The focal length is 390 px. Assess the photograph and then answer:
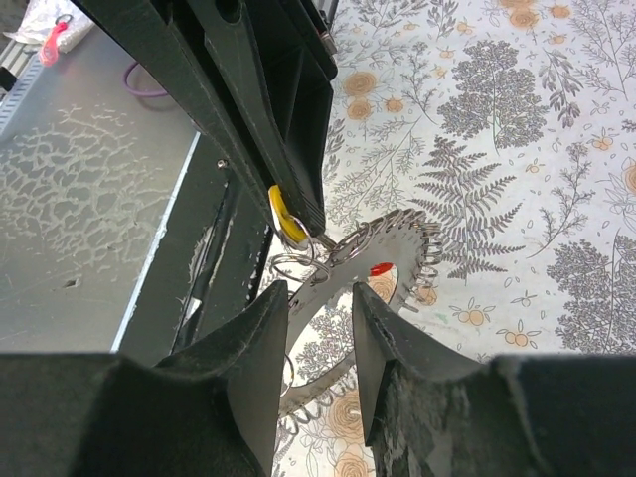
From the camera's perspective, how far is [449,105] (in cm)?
41.6

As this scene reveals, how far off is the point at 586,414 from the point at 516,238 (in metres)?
0.34

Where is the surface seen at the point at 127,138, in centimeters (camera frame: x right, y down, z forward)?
(-25.3, -13.6, 50.3)

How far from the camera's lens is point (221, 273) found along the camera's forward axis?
389 millimetres

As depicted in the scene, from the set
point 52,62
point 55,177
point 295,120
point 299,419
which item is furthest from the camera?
point 52,62

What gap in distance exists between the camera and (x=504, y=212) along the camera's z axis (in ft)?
1.16

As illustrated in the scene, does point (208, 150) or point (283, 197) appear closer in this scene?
point (283, 197)

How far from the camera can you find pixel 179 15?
0.13 metres

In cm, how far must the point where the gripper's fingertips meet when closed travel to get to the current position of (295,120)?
7.4

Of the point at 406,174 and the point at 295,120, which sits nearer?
the point at 295,120

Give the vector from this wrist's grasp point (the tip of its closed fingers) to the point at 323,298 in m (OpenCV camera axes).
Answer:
(0.002, 0.005, 0.016)

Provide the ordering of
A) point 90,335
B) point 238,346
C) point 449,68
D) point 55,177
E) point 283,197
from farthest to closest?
point 55,177 > point 449,68 > point 90,335 > point 283,197 > point 238,346

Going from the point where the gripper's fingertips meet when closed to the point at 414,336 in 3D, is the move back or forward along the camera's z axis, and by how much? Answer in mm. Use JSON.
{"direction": "back", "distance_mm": 58}

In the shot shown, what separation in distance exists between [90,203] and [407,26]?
44.8 centimetres

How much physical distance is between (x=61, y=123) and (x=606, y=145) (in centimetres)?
66.9

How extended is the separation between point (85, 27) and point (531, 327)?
0.76 meters

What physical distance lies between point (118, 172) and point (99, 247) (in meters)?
0.10

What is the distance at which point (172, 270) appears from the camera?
0.40 m

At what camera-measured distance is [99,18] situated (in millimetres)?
124

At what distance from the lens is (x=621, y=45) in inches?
15.84

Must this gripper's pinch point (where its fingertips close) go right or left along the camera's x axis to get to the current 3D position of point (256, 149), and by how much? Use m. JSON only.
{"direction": "left", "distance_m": 0.023}

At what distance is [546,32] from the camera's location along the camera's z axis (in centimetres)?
43.1

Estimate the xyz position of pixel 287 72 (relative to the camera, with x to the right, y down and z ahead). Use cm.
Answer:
(-1.4, -6.9, 15.7)

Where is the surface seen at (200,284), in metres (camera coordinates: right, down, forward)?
(-0.121, 0.042, 0.389)

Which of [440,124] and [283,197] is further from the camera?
[440,124]

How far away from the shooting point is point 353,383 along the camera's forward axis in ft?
1.05

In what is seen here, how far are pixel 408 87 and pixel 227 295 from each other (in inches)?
11.93
